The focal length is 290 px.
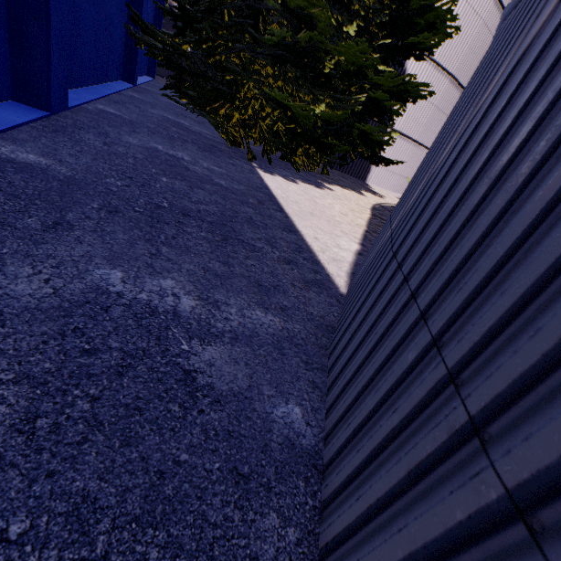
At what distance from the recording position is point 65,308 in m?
1.81

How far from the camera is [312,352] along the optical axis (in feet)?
7.67

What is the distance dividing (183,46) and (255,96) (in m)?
4.98

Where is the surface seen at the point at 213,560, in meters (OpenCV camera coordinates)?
(-0.25, 1.06, 1.09)

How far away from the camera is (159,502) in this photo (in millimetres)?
1177

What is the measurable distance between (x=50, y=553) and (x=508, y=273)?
1.73 meters

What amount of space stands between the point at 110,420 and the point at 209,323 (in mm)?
913

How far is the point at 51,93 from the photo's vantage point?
4809 mm

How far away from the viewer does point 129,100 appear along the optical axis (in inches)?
363

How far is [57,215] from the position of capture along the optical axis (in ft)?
8.55

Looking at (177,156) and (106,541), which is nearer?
(106,541)

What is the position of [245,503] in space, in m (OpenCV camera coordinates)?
(-0.16, 1.00, 1.29)

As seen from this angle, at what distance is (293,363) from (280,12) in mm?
7830

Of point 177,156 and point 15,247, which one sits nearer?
point 15,247

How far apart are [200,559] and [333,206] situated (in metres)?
7.29

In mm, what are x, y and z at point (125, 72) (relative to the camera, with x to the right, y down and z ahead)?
(-6525, -8746, 12467)

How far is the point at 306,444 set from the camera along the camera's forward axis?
164cm

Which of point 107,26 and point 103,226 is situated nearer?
point 103,226

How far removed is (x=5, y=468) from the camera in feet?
3.59

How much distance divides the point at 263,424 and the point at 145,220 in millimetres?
2475

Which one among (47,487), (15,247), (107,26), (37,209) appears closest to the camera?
(47,487)

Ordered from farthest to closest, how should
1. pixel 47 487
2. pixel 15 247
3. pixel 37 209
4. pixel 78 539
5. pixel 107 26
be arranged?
pixel 107 26 > pixel 37 209 > pixel 15 247 > pixel 47 487 > pixel 78 539

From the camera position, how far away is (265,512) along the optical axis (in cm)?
129
